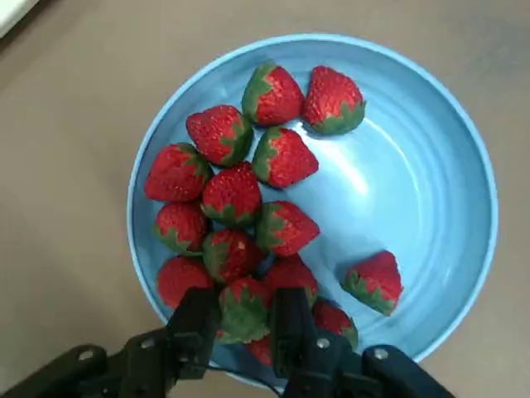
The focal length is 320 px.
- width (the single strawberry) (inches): 1
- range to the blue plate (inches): 7
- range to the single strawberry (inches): 7
